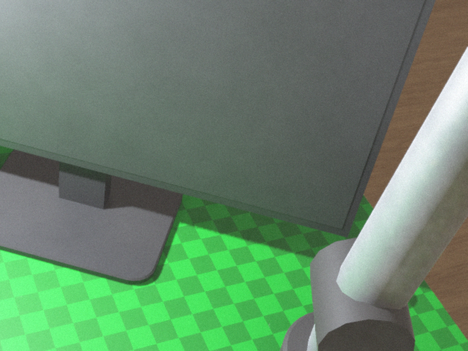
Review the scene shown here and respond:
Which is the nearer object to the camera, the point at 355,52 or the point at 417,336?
the point at 355,52

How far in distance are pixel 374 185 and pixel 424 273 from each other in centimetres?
134.3

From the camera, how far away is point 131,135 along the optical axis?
0.870m

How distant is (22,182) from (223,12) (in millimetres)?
369

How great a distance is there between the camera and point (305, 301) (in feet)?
3.044

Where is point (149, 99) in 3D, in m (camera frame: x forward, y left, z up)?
(0.833, 0.085, 0.077)

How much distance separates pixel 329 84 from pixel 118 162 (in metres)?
0.259

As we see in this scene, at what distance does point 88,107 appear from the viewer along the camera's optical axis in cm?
85.7

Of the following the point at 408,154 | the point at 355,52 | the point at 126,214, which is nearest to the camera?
the point at 408,154

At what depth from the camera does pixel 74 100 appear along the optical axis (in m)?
0.855

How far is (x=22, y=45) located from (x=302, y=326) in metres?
0.404

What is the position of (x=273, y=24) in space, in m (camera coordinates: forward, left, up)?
(0.747, -0.036, 0.137)

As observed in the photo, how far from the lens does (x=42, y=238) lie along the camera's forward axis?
0.922m

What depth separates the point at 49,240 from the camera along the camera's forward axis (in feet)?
3.021

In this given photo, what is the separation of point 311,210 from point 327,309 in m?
0.160

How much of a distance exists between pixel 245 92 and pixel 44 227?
0.295 metres

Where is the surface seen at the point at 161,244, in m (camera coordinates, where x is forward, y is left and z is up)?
(0.942, 0.083, -0.079)

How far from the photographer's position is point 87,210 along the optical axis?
963 mm

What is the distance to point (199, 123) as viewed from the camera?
0.841 meters

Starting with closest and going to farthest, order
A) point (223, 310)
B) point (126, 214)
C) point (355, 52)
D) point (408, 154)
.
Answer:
1. point (408, 154)
2. point (355, 52)
3. point (223, 310)
4. point (126, 214)

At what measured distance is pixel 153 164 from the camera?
2.923 feet

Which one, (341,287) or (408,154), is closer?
(408,154)

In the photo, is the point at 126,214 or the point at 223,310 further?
the point at 126,214
